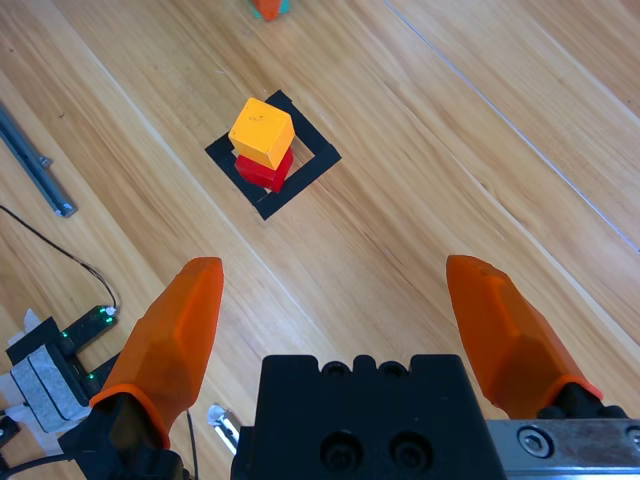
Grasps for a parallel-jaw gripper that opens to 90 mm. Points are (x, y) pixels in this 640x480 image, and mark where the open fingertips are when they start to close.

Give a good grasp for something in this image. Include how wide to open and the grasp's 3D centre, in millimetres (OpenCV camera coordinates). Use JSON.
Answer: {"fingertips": [[226, 161], [304, 119]], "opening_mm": 81, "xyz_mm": [-50, -98, 358]}

